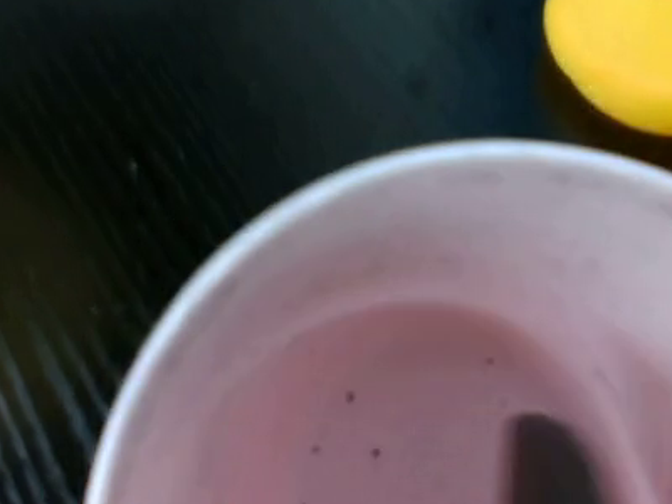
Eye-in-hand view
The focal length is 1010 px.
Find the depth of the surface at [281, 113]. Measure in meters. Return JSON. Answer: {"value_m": 0.233}
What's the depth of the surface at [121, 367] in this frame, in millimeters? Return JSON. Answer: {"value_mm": 215}
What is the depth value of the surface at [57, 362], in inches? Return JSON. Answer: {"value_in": 8.5}
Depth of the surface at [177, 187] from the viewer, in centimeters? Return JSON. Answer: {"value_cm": 22.9}
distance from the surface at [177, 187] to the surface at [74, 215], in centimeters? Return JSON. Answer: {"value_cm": 2.4}
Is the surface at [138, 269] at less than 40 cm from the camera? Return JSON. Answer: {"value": true}
